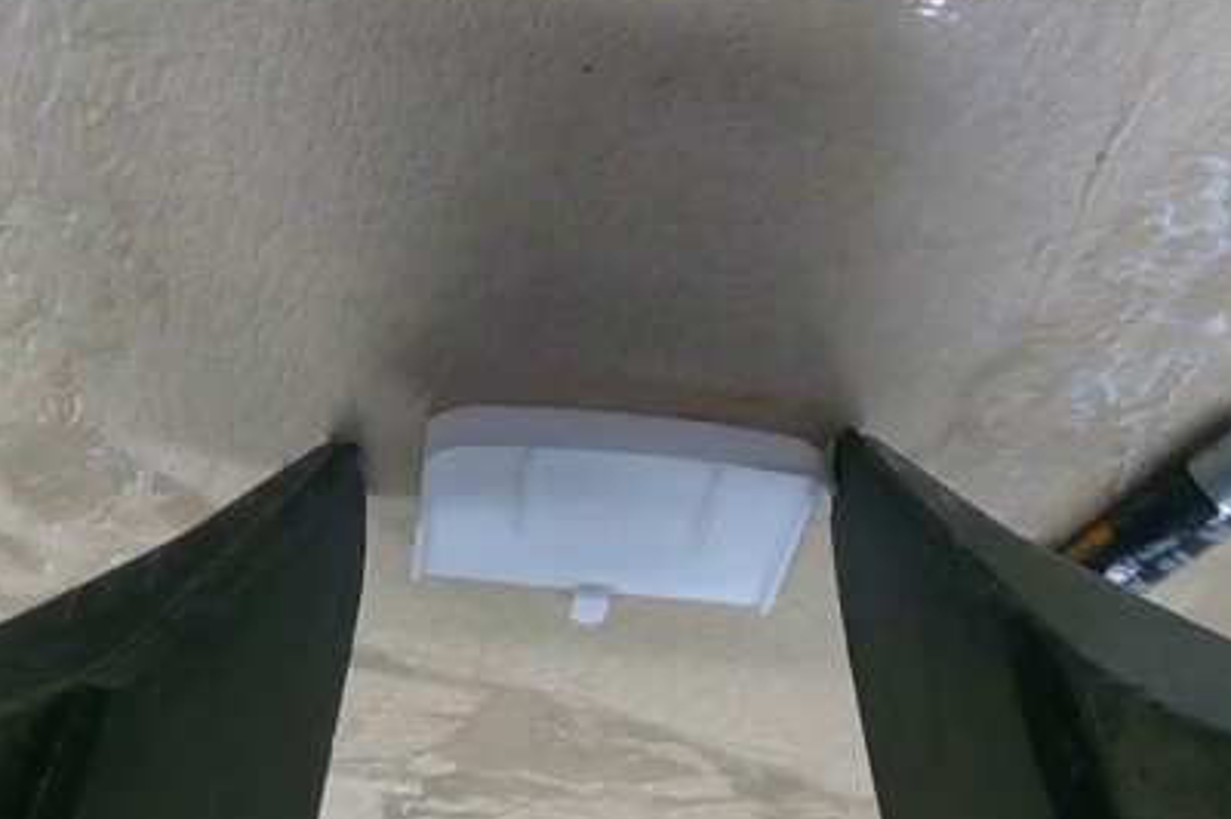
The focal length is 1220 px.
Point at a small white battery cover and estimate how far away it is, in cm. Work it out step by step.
Location: (617, 509)
Edge pixels: (421, 498), (800, 539)
Size in pixels = √((800 − 421)² + (539 − 498)²) = 381 px
Actual size ≈ 4.7 cm
Depth = focal length × actual size / size in pixels = 1220 × 4.7 / 381 = 15.0 cm
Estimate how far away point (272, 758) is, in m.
0.107
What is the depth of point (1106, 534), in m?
0.158
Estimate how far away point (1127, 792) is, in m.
0.063
